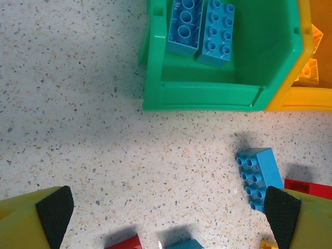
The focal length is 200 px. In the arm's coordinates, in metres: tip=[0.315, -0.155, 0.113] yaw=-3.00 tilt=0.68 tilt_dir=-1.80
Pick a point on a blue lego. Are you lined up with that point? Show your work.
Blue lego: at (257, 177)
Where the gripper would land if it went straight down: (137, 176)
Offset right in the image ≈ 0.109 m
Offset up in the image ≈ 0.000 m
Image right, in the arm's axes = (cos(yaw), sin(yaw)) = (cos(-3.00), sin(-3.00)) = (-0.990, -0.141)
Image up, in the arm's axes = (-sin(yaw), cos(yaw)) = (0.141, -0.990)
Move = offset right × image right + offset up × image up = 0.109 × (-0.990, -0.141) + 0.000 × (0.141, -0.990) = (-0.108, -0.015) m
Target = tip + move = (0.315, -0.155) + (-0.108, -0.015) = (0.207, -0.170) m
Length of the move = √((-0.108)² + (-0.015)²) = 0.109 m
Lined up (within 0.02 m)? 0.109 ≥ 0.02, so no
